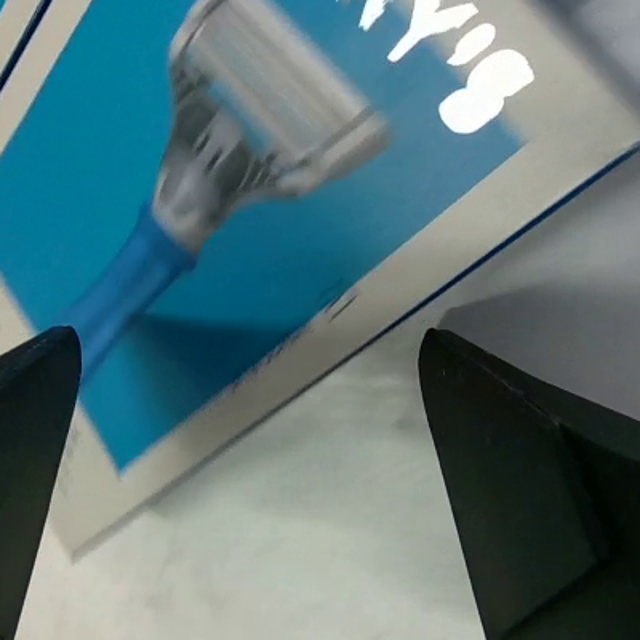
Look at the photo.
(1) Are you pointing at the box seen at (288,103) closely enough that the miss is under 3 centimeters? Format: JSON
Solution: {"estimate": false}
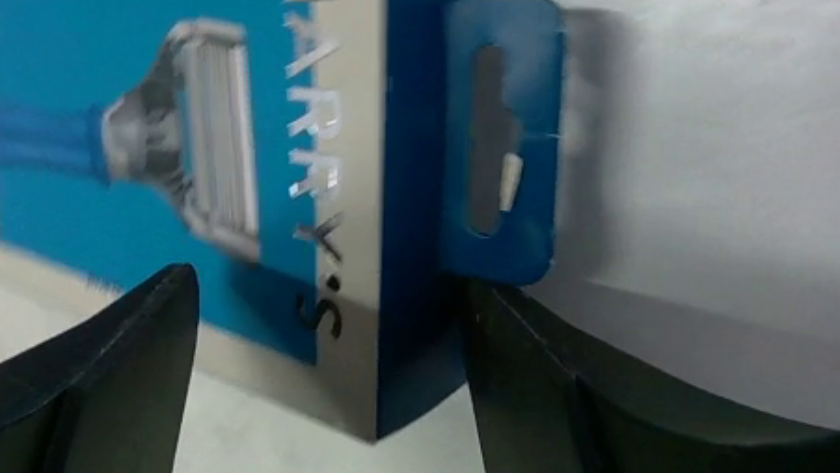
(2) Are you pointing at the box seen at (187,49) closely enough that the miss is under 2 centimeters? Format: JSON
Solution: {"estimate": false}
